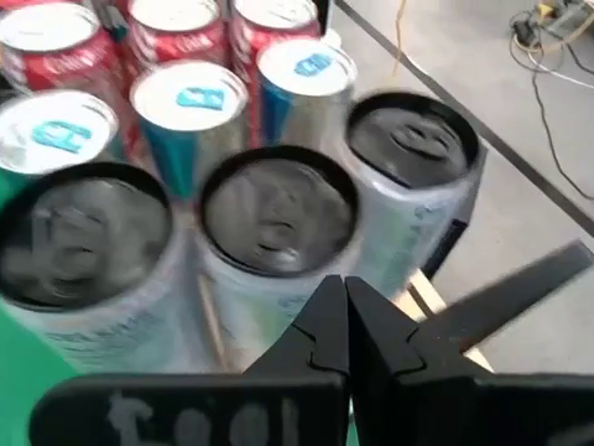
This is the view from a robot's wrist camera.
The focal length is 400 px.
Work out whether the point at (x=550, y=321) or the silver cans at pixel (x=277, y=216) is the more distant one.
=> point at (x=550, y=321)
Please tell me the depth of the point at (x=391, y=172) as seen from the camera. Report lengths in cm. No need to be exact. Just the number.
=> 14
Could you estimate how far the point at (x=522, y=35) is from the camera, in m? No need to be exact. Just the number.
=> 2.34
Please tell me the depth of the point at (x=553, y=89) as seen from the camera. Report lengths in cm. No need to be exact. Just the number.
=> 205
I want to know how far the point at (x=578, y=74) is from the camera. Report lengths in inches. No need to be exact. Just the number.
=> 85
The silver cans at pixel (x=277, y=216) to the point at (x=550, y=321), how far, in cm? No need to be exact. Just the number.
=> 141
